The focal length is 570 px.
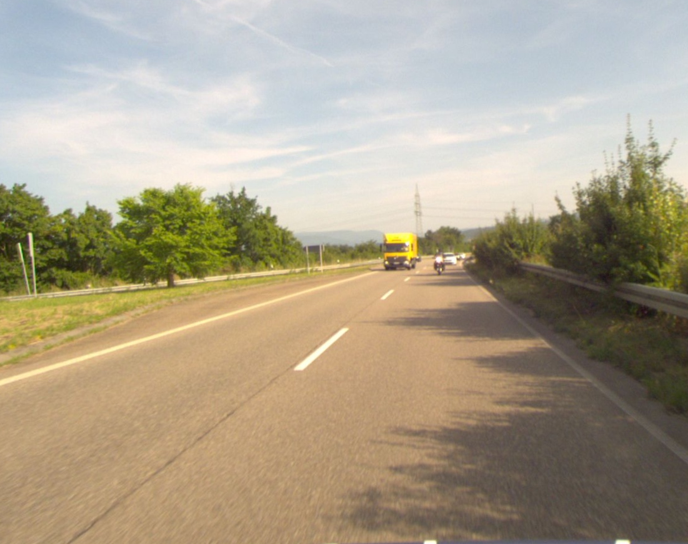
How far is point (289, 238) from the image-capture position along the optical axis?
61.1m

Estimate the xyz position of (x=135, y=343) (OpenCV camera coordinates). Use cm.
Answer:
(-400, 142, 1219)

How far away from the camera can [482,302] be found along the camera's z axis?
1702 cm

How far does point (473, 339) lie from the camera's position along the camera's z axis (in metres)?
10.4

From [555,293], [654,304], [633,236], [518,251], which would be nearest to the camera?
[654,304]

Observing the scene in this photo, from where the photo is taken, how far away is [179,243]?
29906mm

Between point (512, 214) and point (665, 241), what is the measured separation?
669 inches

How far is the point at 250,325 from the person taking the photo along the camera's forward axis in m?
14.3

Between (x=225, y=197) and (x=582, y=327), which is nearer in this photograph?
(x=582, y=327)

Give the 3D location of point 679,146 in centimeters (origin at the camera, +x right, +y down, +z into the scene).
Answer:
(599, -223, 924)

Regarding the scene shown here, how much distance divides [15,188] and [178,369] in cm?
4000

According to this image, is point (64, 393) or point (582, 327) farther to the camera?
point (582, 327)

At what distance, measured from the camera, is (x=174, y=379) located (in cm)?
830

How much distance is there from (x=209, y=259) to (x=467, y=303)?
18.8 meters

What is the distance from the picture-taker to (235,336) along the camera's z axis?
12.4 metres

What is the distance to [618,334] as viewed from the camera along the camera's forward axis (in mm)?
8387

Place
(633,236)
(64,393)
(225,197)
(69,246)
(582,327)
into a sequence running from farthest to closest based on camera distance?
(225,197), (69,246), (582,327), (633,236), (64,393)

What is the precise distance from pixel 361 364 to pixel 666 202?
605cm

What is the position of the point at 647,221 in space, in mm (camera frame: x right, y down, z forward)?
(4844, -794, 8367)

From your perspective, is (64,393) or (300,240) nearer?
(64,393)

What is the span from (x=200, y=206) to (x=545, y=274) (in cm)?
2078

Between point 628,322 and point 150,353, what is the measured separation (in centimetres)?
833

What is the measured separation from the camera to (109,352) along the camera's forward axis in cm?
1119
